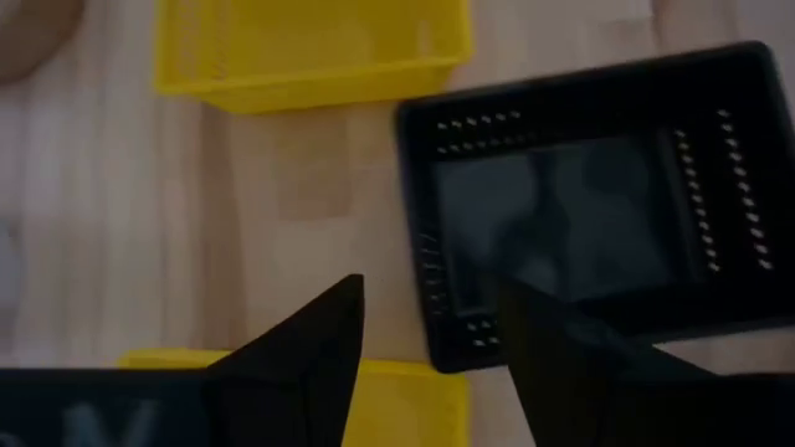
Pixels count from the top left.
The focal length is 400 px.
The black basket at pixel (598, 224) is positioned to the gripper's right.
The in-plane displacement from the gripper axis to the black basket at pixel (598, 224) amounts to 4.0 inches to the right and 0.8 inches down.
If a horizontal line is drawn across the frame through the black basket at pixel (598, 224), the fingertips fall below it.
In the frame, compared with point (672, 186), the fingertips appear lower.
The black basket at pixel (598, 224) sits 8.9 inches from the camera.
